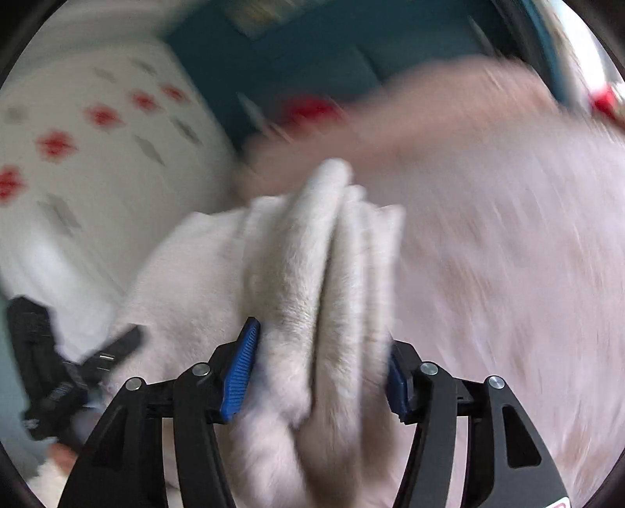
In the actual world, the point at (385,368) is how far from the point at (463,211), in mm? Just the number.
501
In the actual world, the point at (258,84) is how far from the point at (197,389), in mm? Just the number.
2082
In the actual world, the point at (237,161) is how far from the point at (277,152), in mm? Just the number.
1110
